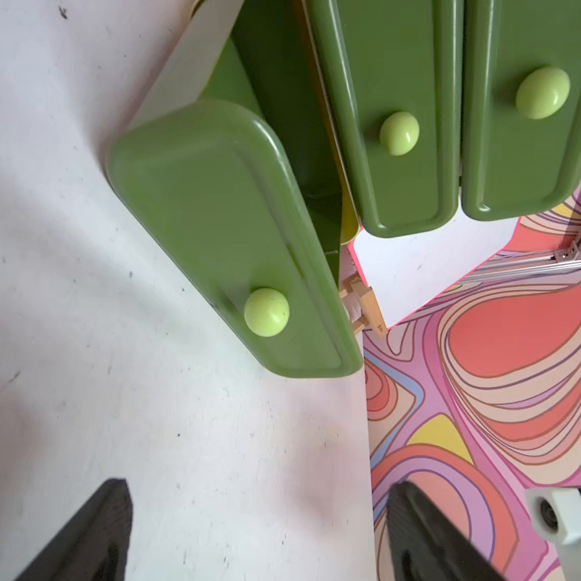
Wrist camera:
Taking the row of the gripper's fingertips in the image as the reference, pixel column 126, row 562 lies below it.
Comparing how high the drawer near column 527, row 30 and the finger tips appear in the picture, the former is higher.
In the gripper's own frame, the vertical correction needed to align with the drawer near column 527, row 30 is 0.123 metres up.
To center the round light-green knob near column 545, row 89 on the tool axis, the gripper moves 0.147 metres right and 0.098 metres up.
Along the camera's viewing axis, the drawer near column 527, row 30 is 0.178 metres out.
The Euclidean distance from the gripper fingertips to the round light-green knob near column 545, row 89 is 0.234 metres.
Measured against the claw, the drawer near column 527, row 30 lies right.
